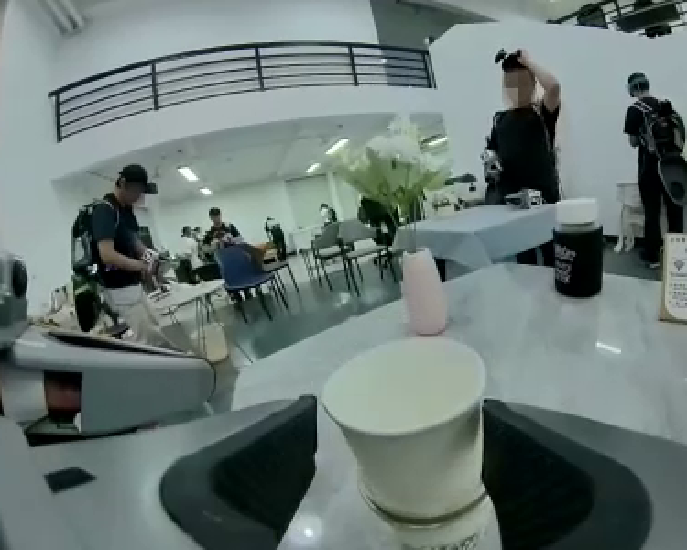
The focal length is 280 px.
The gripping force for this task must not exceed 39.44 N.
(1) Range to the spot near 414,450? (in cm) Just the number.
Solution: 8
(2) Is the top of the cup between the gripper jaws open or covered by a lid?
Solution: Open, without a lid
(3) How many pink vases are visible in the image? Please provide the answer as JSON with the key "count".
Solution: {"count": 1}
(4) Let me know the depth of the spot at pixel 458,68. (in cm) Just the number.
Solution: 347
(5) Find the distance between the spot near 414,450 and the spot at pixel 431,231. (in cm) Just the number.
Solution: 136
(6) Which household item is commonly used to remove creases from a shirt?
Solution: A clothes iron
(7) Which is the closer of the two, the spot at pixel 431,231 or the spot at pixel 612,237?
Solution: spot at pixel 431,231
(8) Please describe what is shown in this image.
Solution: A gripper is positioned around a pale cup at a marble-patterned table bearing a vase of flowers and a dark container, while several people work in a large white room with chairs and tables behind it.
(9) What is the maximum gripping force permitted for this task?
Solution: The maximum permitted gripping force is 39.44 N.
